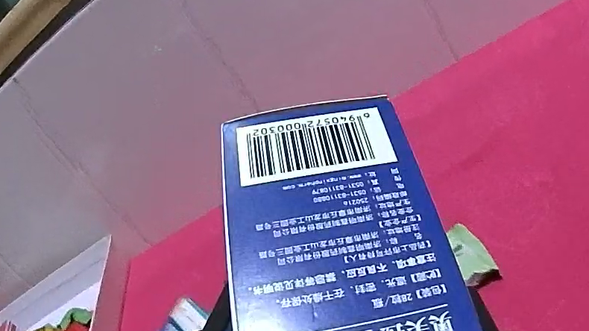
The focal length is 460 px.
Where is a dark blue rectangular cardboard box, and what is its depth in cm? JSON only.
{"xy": [355, 320], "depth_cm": 8.5}
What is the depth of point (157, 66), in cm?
39.4
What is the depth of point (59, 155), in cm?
41.3
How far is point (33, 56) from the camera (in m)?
0.364
